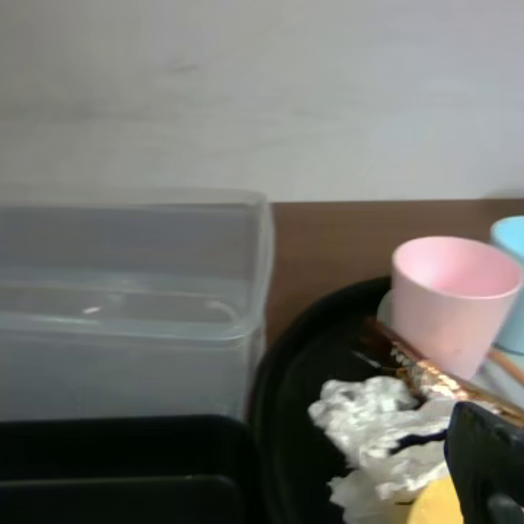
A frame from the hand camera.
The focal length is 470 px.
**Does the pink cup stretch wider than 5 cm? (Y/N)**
Y

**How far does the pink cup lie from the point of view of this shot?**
32.9 cm

